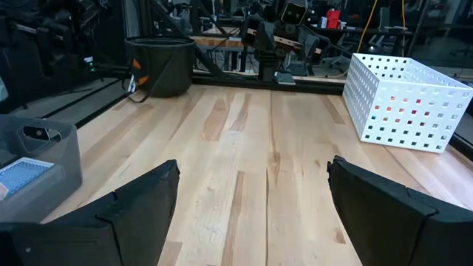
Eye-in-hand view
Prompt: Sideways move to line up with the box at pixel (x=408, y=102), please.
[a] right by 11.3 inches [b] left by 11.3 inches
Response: [a]

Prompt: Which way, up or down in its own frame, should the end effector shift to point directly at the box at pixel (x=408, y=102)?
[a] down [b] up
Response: [a]

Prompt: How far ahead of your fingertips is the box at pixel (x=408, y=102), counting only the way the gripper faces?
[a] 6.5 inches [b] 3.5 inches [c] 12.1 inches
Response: [c]

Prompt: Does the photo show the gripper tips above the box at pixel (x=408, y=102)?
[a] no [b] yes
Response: [a]

